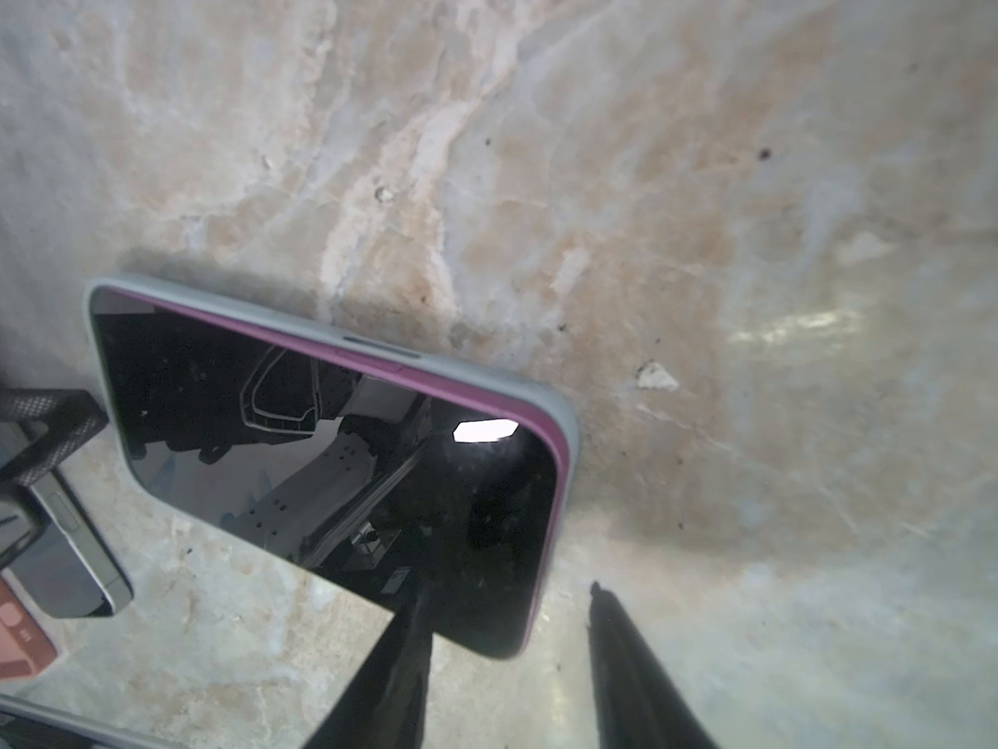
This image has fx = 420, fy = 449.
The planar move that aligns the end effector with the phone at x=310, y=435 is 2.0 inches left and 0.9 inches up.
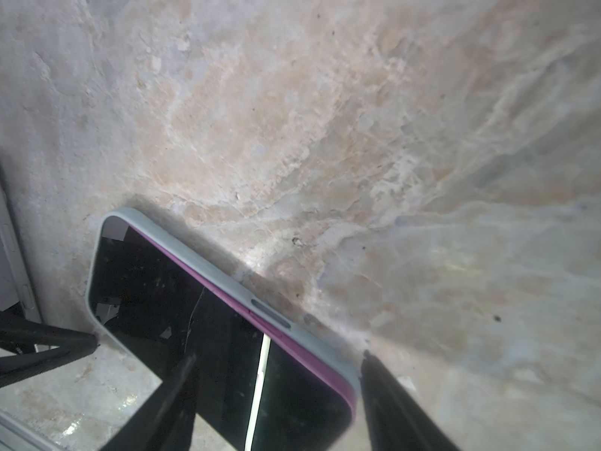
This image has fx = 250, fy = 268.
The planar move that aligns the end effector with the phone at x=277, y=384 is 0.0 inches right and 0.9 inches down.
